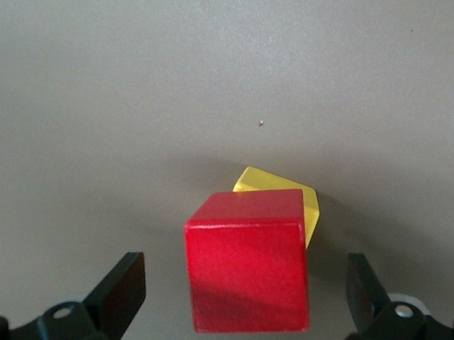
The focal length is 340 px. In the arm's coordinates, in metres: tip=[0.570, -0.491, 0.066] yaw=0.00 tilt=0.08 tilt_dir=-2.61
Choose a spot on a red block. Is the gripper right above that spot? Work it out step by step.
Red block: at (244, 237)
Spot straight below the gripper: (246, 261)
Error right in the picture ≈ 0.002 m
Error up in the picture ≈ 0.021 m
Picture right, in the arm's axes = (cos(yaw), sin(yaw)) = (cos(0.00), sin(0.00)) = (1.000, 0.000)
Picture up, in the arm's axes = (-sin(yaw), cos(yaw)) = (0.000, 1.000)
Move = error right × picture right + error up × picture up = 0.002 × (1.000, 0.000) + 0.021 × (0.000, 1.000) = (0.002, 0.021) m
New position = tip + move = (0.570, -0.491) + (0.002, 0.021) = (0.572, -0.470) m
Length of the move = √(0.002² + 0.021²) = 0.021 m
Lined up (within 0.02 m)? 0.021 ≥ 0.02, so no
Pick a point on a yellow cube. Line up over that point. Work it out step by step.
Yellow cube: at (254, 180)
Spot straight below the gripper: (246, 261)
Error right in the picture ≈ -0.001 m
Error up in the picture ≈ 0.026 m
Picture right, in the arm's axes = (cos(yaw), sin(yaw)) = (cos(0.00), sin(0.00)) = (1.000, 0.000)
Picture up, in the arm's axes = (-sin(yaw), cos(yaw)) = (0.000, 1.000)
Move = error right × picture right + error up × picture up = -0.001 × (1.000, 0.000) + 0.026 × (0.000, 1.000) = (-0.001, 0.026) m
New position = tip + move = (0.570, -0.491) + (-0.001, 0.026) = (0.569, -0.465) m
Length of the move = √((-0.001)² + 0.026²) = 0.026 m
Lined up to begin with (within 0.02 m)? 0.026 ≥ 0.02, so no
